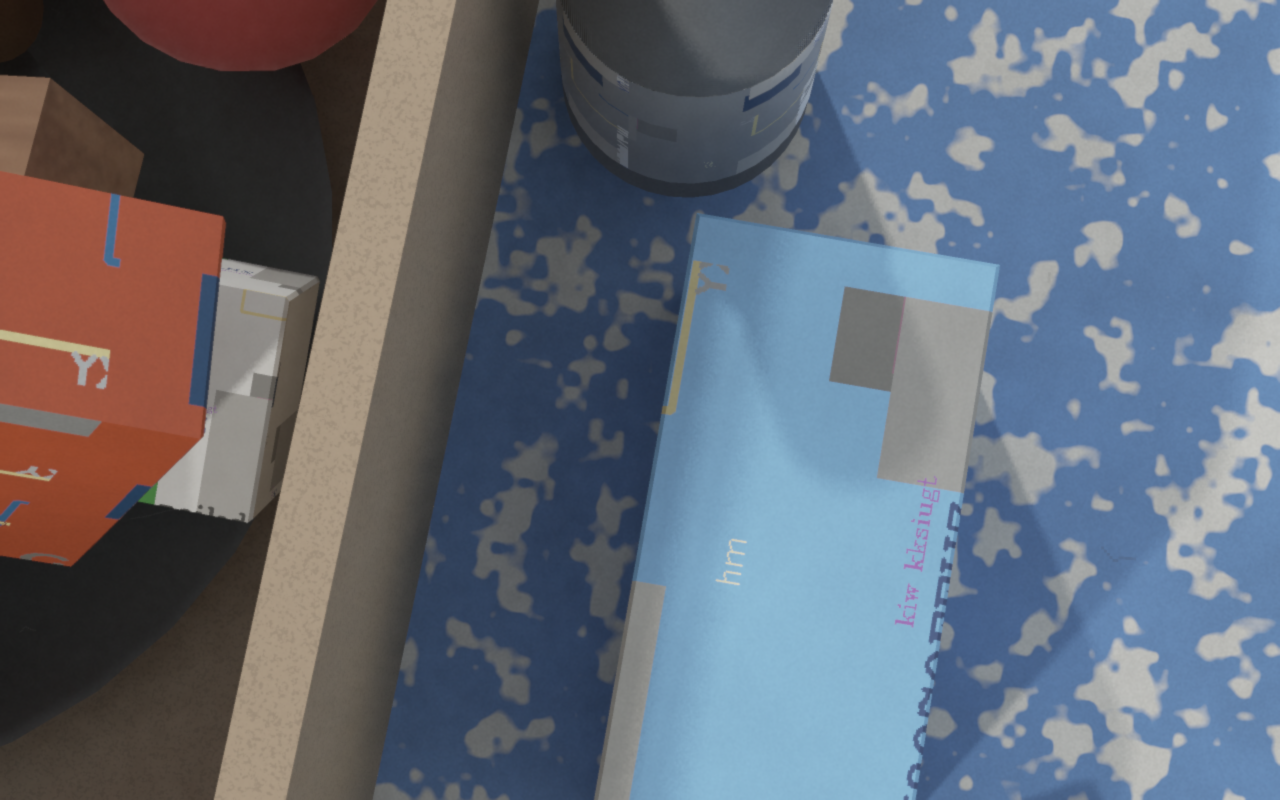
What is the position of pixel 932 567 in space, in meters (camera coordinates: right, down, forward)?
(0.058, 0.033, 0.597)

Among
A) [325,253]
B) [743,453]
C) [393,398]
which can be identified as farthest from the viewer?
[325,253]

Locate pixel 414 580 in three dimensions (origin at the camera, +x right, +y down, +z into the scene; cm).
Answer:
(-5.0, 4.0, 66.6)

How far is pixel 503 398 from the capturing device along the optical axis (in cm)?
68.3

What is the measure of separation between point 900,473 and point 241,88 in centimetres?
18.0

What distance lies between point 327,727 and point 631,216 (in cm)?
18.6

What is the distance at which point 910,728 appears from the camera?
0.59 meters

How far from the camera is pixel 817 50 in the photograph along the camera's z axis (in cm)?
62.3

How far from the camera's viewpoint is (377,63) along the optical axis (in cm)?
52.0

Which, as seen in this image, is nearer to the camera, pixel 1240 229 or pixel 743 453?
pixel 743 453

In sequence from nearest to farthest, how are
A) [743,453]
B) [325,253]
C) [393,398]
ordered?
[393,398] < [743,453] < [325,253]

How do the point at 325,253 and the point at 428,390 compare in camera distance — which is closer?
the point at 428,390

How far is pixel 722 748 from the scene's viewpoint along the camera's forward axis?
1.940 feet

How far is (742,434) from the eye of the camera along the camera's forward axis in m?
0.60

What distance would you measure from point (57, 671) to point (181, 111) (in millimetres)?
130

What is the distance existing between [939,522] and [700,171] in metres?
0.11

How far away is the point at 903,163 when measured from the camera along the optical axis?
69.2 cm

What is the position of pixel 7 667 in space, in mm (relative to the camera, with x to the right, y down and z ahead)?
(-138, 58, 651)

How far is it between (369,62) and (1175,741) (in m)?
0.24

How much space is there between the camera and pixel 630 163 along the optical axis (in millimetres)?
670

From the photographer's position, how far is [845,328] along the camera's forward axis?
604 millimetres

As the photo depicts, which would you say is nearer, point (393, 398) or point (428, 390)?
point (393, 398)

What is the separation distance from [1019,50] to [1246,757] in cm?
17.0
